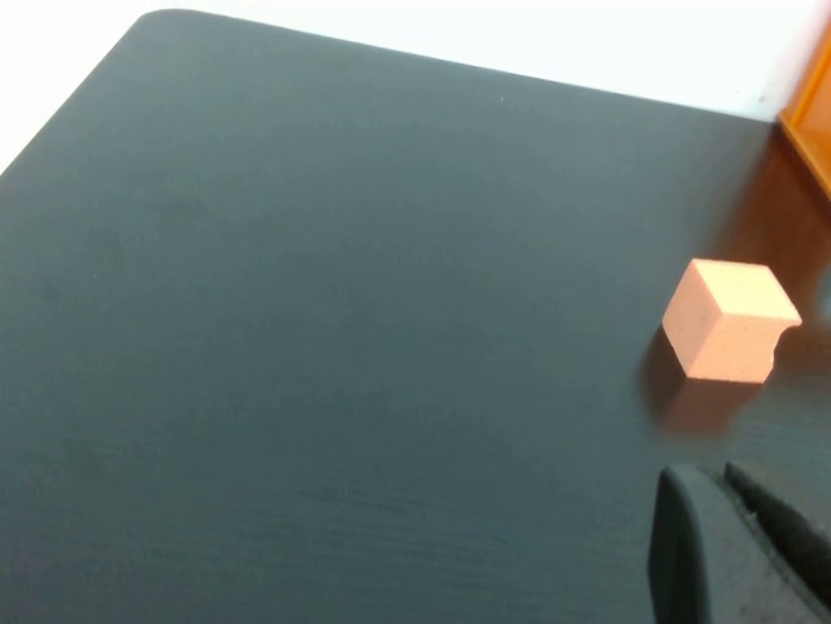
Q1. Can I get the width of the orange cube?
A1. 5.3 centimeters.

